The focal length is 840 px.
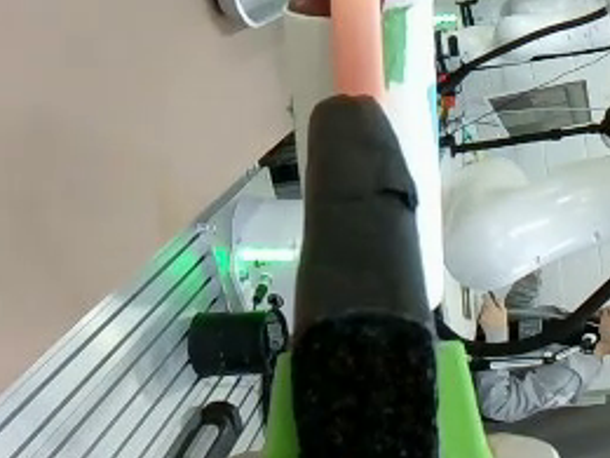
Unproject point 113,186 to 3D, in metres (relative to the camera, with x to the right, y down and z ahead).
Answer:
(-0.143, -0.031, 0.622)

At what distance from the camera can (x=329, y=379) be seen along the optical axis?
0.369 ft

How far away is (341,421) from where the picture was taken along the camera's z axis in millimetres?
110

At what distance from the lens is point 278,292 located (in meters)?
1.12

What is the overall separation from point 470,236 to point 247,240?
0.30 metres

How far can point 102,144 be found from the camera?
0.61 m

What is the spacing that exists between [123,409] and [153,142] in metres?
0.32

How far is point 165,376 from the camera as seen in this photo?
947 millimetres

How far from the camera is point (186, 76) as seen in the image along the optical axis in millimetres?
747

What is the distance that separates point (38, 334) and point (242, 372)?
0.51 metres

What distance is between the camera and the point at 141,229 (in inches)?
25.71

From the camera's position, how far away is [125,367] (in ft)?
2.87

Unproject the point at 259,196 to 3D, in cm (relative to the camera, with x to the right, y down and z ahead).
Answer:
(-6.5, -4.6, 118.6)

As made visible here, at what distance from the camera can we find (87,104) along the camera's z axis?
59.7 cm

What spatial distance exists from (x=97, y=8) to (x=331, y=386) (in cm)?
56.1

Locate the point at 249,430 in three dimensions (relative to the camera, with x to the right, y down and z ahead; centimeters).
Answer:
(-7.4, 26.4, 108.8)
